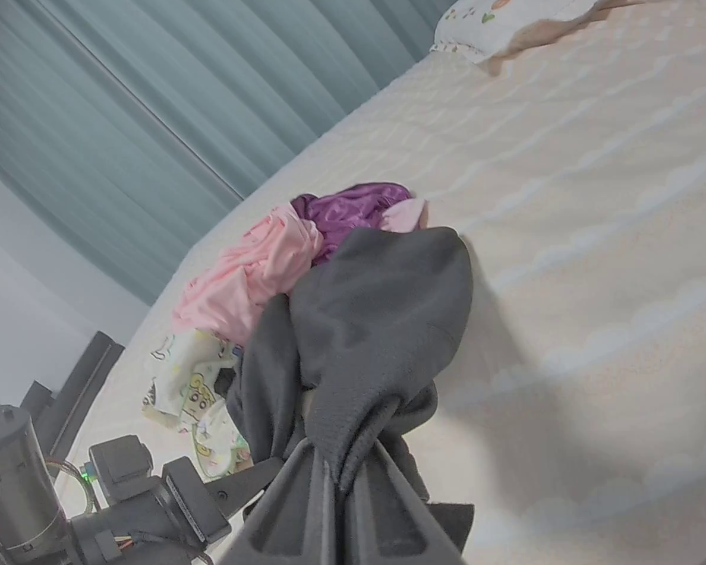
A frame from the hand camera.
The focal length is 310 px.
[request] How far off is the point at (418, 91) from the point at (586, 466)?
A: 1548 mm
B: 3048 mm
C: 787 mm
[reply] C: 787 mm
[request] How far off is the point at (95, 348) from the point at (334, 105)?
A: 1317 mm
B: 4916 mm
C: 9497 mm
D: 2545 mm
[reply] D: 2545 mm
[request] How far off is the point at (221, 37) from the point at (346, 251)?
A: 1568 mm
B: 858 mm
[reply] A: 1568 mm
